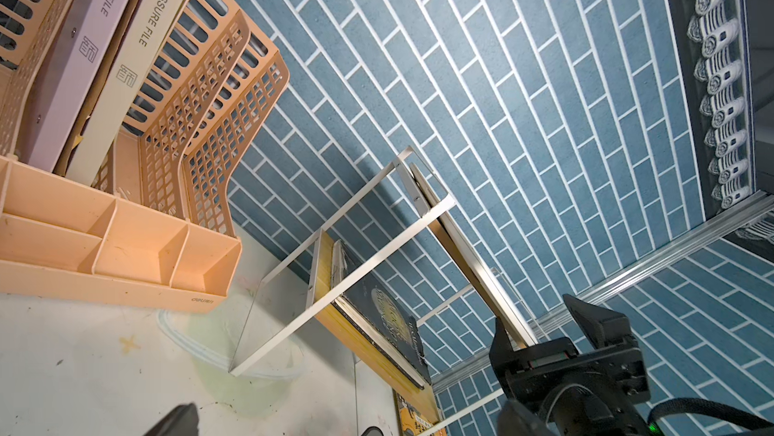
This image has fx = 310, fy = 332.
<question>For pointing straight at the logo at [125, 75], is the needed shift up or down in the camera frame? Reply in plain English.</question>
<answer>Go up.</answer>
<question>How far must I push the gripper forward so the fingertips line up with the logo at [125, 75] in meters? Reply in plain English.</question>
<answer>0.221 meters more.</answer>
<question>how far ahead along the gripper direction is the colourful book at [72, 63]
Use meters. Reply in plain English.</question>
<answer>That'd be 0.207 meters.</answer>
<question>I need to line up with the logo at [125, 75]. How far sideways in meters? Reply in plain English.</question>
<answer>That's 0.184 meters to the left.</answer>
<question>L/R offset to the colourful book at [72, 63] from the tips in meters? Reply in plain English.</question>
<answer>0.213 meters to the left, more or less.</answer>
<question>In the end effector frame, what up/down move lines me up with the colourful book at [72, 63] in meters? Reply in plain English.</question>
<answer>Nudge it 0.083 meters up.</answer>
